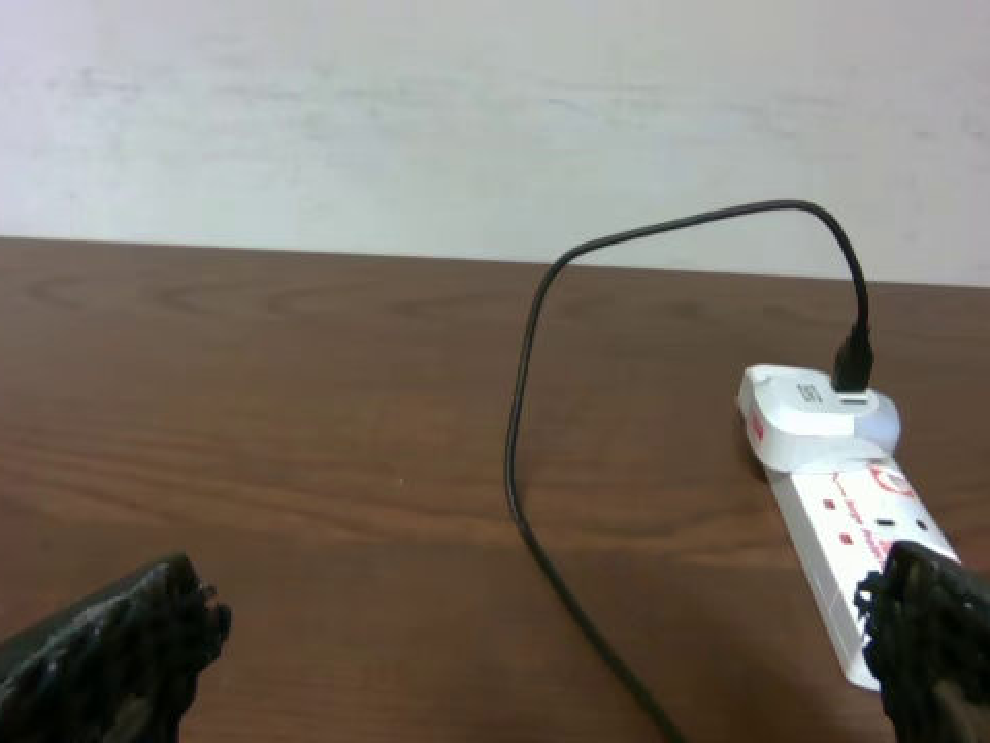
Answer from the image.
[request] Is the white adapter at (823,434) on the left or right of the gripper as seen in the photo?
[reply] Right.
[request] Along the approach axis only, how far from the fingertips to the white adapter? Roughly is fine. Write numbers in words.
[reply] Twenty-one centimetres.
